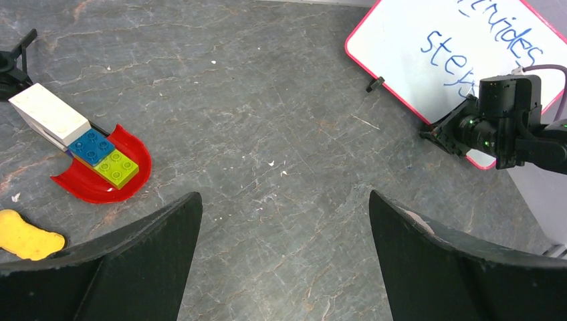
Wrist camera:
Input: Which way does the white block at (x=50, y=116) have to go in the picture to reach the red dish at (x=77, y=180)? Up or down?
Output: Down.
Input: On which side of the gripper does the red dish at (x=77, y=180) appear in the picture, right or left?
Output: Left.
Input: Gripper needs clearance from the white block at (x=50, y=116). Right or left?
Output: Right.
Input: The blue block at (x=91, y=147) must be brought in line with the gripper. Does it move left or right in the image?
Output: Right.
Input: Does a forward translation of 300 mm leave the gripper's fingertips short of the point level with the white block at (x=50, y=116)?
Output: No.
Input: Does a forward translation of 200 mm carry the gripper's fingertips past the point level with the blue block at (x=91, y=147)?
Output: Yes.
